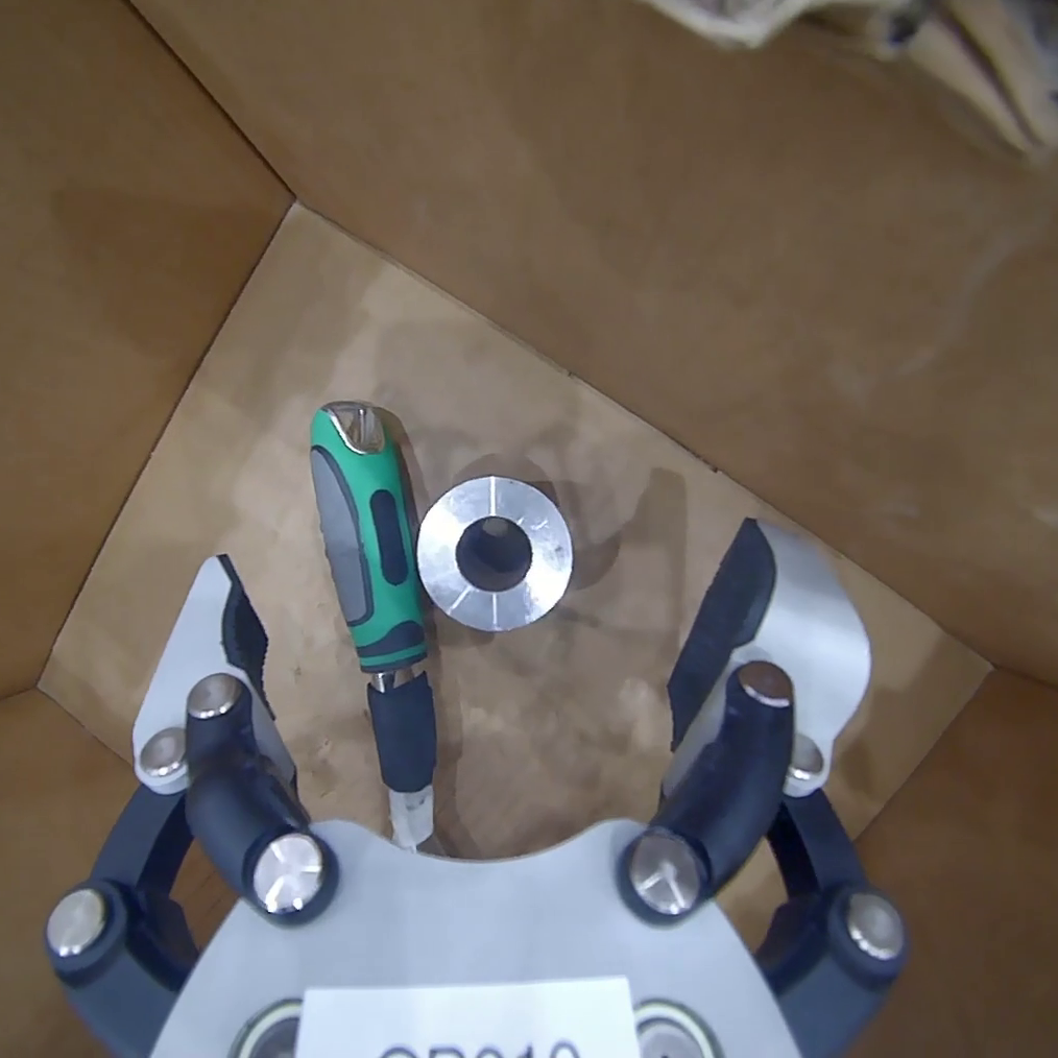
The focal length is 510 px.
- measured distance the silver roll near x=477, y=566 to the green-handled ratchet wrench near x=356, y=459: 5.0 cm
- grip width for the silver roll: 3.9 cm
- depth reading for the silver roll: 13.5 cm
